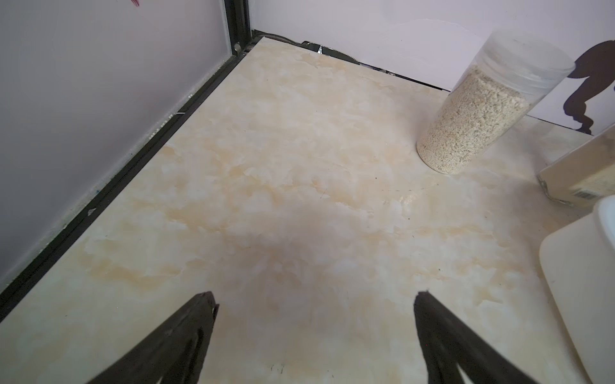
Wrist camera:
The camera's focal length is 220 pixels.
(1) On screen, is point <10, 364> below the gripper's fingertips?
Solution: yes
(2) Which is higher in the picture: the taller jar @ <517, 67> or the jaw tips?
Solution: the taller jar @ <517, 67>
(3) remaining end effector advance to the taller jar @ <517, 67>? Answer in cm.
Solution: 12.4
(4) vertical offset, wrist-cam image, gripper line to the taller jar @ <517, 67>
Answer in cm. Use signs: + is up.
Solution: +8.9
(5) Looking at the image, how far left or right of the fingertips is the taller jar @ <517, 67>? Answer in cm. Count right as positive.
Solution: +16.1
